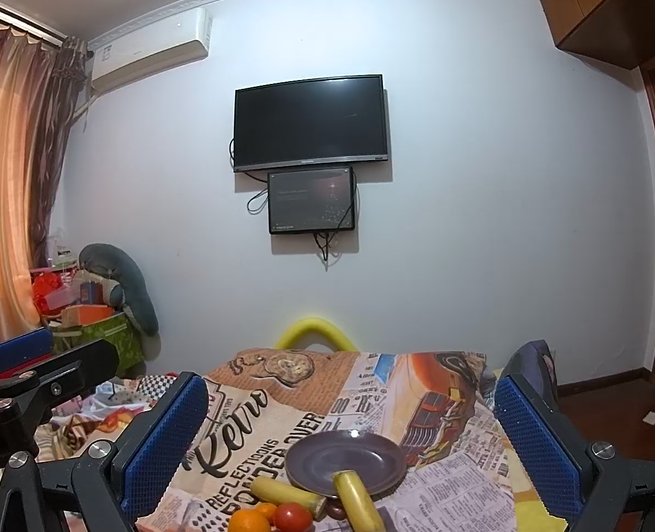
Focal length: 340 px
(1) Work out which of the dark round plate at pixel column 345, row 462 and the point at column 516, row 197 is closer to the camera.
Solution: The dark round plate at pixel column 345, row 462.
